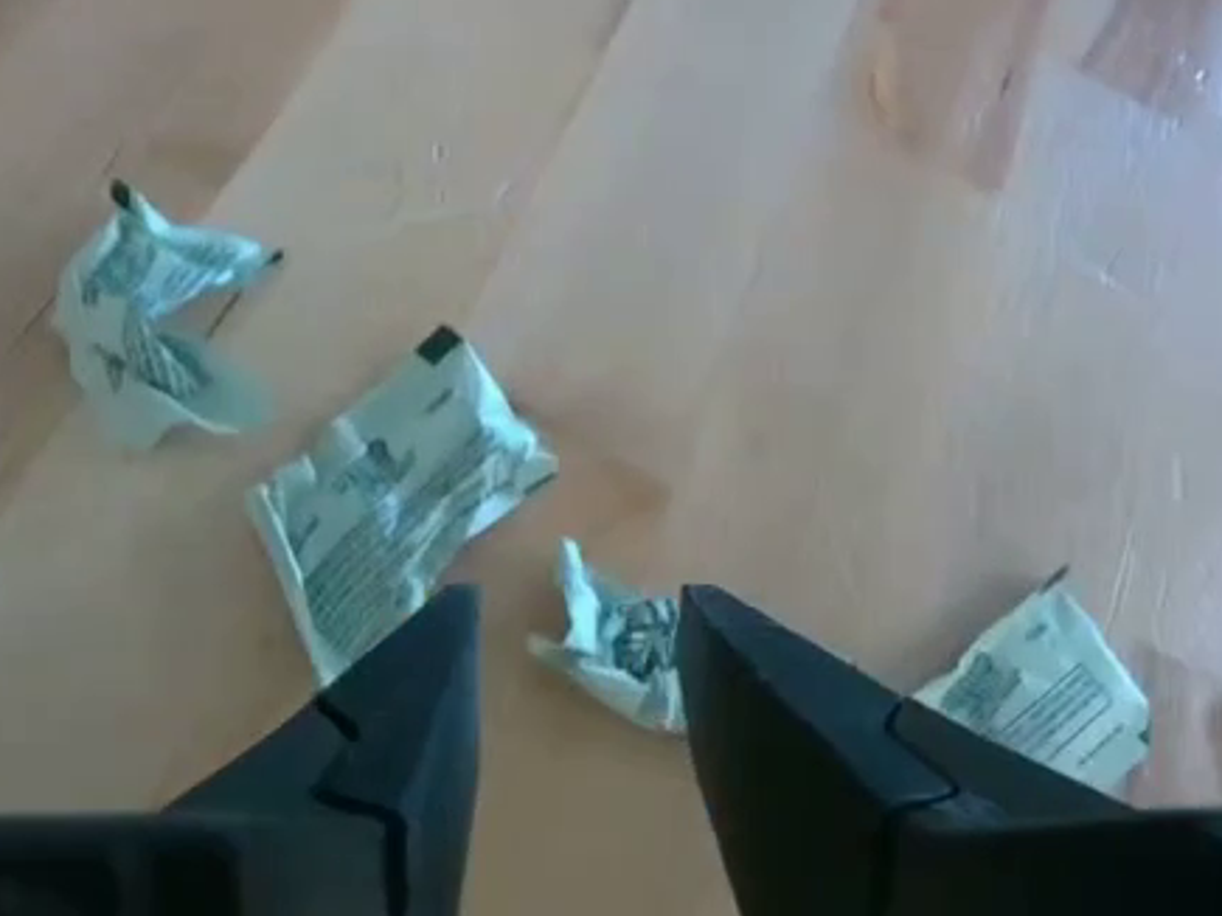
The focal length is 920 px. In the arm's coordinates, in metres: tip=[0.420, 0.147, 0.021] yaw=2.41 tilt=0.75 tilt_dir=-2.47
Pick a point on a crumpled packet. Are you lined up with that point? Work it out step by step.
Crumpled packet: at (611, 633)
Going straight down, the gripper lands at: (572, 660)
Gap right in the picture ≈ 0.006 m
Gap up in the picture ≈ 0.005 m
Picture right, in the arm's axes = (cos(yaw), sin(yaw)) = (cos(2.41), sin(2.41)) = (-0.744, 0.668)
Picture up, in the arm's axes = (-sin(yaw), cos(yaw)) = (-0.668, -0.744)
Move = gap right × picture right + gap up × picture up = 0.006 × (-0.744, 0.668) + 0.005 × (-0.668, -0.744) = (-0.008, 0.000) m
New position = tip + move = (0.420, 0.147) + (-0.008, 0.000) = (0.412, 0.147) m
Length of the move = √((-0.008)² + 0.000²) = 0.008 m
Lined up (within 0.02 m)? 0.008 < 0.02, so yes
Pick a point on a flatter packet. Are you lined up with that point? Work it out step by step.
Flatter packet: at (386, 507)
Going straight down, the gripper lands at: (572, 660)
Gap right in the picture ≈ -0.026 m
Gap up in the picture ≈ 0.023 m
Picture right, in the arm's axes = (cos(yaw), sin(yaw)) = (cos(2.41), sin(2.41)) = (-0.744, 0.668)
Picture up, in the arm's axes = (-sin(yaw), cos(yaw)) = (-0.668, -0.744)
Move = gap right × picture right + gap up × picture up = -0.026 × (-0.744, 0.668) + 0.023 × (-0.668, -0.744) = (0.004, -0.034) m
New position = tip + move = (0.420, 0.147) + (0.004, -0.034) = (0.424, 0.113) m
Length of the move = √(0.004² + (-0.034)²) = 0.034 m
Lined up (within 0.02 m)? 0.034 ≥ 0.02, so no
